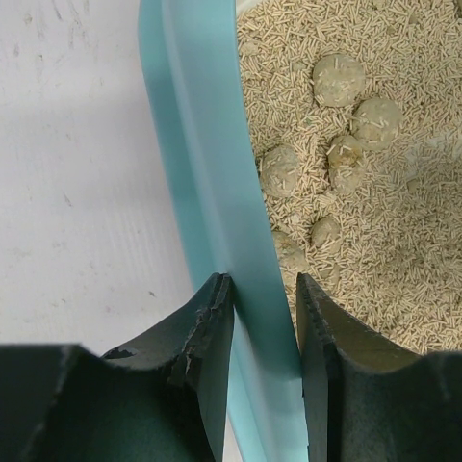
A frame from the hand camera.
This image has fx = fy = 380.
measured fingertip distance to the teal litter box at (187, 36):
9 cm
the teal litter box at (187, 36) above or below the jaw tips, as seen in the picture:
above
